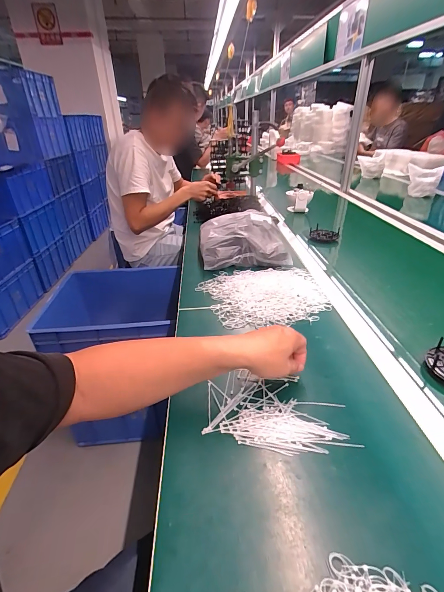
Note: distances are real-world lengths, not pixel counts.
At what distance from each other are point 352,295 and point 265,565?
1.865ft

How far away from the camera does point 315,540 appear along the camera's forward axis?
305 mm

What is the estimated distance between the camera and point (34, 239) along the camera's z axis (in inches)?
78.53

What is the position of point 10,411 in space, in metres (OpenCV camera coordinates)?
(-0.184, 0.100, 0.264)

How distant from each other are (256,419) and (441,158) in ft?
7.628

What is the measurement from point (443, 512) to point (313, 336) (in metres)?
0.312

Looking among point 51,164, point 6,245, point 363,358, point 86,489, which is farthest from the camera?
point 51,164

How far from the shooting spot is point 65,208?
2457 mm

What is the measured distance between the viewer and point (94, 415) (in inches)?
14.68

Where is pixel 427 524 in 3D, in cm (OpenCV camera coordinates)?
(21.0, 23.4, 31.0)

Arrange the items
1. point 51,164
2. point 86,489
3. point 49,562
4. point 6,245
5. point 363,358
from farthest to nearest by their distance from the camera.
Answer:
1. point 51,164
2. point 6,245
3. point 86,489
4. point 49,562
5. point 363,358

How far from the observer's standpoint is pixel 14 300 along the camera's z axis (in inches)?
72.26

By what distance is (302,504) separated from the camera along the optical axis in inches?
13.13

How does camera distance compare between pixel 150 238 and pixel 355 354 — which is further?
pixel 150 238

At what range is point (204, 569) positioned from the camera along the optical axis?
0.944 feet

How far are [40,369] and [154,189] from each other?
1084 millimetres

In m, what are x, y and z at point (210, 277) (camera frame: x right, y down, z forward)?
(-0.031, -0.050, 0.815)

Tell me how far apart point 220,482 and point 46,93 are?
254.8 centimetres

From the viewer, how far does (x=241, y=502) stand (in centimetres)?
33.5

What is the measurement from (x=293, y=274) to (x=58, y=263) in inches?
88.22

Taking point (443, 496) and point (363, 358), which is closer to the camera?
point (443, 496)

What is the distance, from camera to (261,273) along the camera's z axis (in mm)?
795

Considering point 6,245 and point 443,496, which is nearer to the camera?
point 443,496
